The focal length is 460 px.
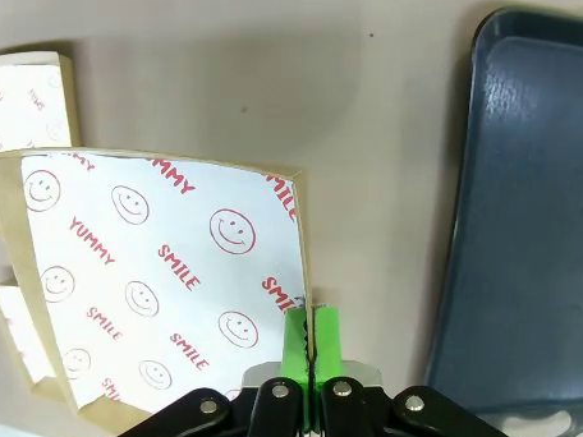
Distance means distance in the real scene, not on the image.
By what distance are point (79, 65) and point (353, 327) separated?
0.994ft

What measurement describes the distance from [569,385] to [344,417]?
16.51 inches

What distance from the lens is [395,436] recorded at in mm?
98

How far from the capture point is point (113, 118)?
324 mm

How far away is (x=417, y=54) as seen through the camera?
11.32 inches

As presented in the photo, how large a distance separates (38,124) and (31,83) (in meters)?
0.034

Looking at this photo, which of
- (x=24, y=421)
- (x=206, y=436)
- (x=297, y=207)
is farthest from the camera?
(x=24, y=421)

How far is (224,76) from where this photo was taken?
0.305m

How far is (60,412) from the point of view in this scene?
479mm

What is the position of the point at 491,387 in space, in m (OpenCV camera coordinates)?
(0.191, 0.163, 0.396)

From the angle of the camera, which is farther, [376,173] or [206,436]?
[376,173]

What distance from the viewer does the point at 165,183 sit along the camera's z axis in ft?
0.499

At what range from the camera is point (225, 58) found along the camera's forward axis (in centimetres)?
30.0

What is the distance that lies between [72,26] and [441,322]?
0.369 m

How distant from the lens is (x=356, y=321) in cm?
37.9

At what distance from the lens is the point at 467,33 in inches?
10.94

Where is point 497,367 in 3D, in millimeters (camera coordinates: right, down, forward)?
(190, 139, 385)

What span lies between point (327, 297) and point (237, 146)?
141 millimetres

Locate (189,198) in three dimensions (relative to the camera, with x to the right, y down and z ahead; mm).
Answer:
(-34, -7, 152)

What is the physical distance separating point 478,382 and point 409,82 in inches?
11.13

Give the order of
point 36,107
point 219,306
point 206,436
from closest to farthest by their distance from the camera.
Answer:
point 206,436 < point 219,306 < point 36,107

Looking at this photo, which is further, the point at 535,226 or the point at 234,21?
the point at 535,226

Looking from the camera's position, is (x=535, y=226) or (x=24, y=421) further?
(x=24, y=421)
